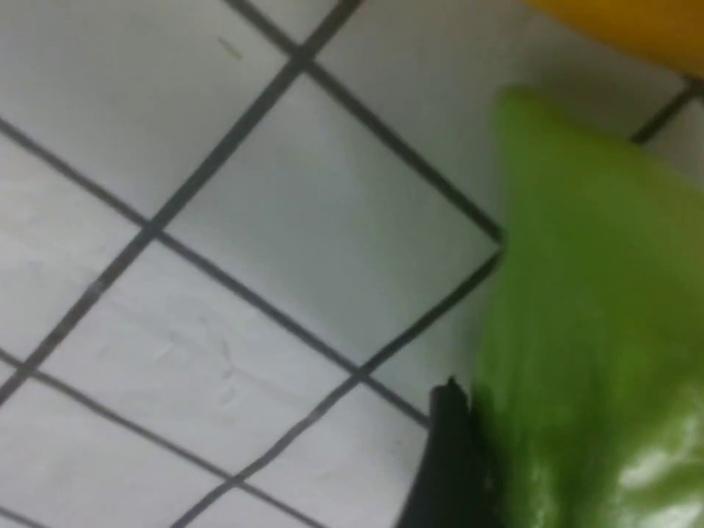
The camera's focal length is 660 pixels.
- depth at the surface at (167,152): 11.2 centimetres
- spatial distance the surface at (90,225) to the surface at (23,103): 2.2 centimetres
- line length the surface at (167,152) to the surface at (378,157): 3.5 centimetres
- the surface at (110,26) distance to camera: 10.4 centimetres
- Euclidean the surface at (120,144)–the surface at (262,243): 2.9 centimetres
- camera range to the surface at (262,243): 12.0 centimetres
